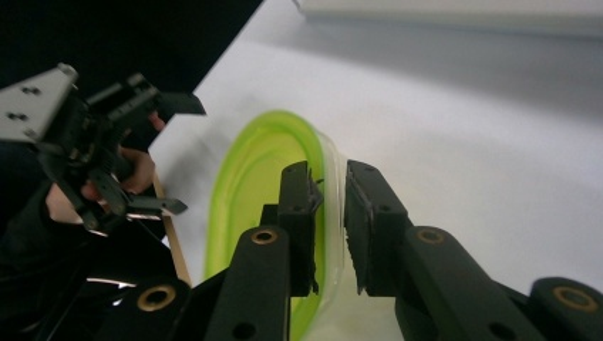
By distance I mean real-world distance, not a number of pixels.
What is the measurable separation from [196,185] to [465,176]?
0.835 feet

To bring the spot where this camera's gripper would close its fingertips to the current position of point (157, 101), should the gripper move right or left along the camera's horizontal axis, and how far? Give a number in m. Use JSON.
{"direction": "left", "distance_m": 0.139}

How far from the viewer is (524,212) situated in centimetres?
13.1

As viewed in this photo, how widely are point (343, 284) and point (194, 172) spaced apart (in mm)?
226

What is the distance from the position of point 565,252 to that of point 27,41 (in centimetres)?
123.6

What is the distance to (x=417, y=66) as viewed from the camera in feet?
0.666

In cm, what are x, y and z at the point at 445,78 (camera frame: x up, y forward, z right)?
(5.5, 18.4, 8.7)

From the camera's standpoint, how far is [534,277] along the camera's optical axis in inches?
4.71

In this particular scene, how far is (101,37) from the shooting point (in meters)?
0.981

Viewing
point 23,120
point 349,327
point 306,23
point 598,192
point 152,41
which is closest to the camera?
point 598,192

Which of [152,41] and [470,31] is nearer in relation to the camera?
[470,31]

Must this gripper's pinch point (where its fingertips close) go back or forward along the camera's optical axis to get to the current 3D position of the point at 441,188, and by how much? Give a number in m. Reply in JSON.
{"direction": "forward", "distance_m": 0.046}

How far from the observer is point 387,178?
18.1cm

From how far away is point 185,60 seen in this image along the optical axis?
1143mm

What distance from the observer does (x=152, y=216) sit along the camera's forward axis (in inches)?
9.69

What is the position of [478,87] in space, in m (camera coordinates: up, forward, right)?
(0.045, 0.169, 0.098)

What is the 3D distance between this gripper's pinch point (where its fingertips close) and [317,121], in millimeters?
138

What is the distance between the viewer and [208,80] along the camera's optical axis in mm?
432

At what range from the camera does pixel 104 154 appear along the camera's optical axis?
264 mm

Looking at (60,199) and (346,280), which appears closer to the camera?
(346,280)

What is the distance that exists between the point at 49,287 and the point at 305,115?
1.335ft

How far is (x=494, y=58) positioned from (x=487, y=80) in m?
0.014

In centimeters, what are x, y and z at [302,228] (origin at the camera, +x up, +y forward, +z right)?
(-1.4, 7.7, 0.0)

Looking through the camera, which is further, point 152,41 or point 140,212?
point 152,41

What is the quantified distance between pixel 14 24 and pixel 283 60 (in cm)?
98.8

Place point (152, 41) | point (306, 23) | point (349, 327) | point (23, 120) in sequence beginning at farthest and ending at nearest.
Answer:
1. point (152, 41)
2. point (306, 23)
3. point (23, 120)
4. point (349, 327)

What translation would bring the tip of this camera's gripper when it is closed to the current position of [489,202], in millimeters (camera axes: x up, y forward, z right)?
(-8, 29, 78)
